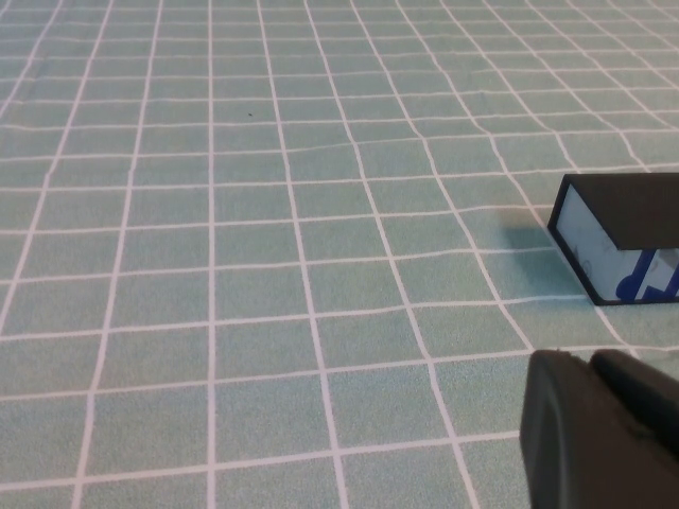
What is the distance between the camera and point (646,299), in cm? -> 32.8
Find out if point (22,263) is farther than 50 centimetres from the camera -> No.
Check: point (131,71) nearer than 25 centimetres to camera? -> No.
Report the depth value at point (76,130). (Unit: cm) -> 45.1
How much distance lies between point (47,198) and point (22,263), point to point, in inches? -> 2.4
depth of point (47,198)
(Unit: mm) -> 386
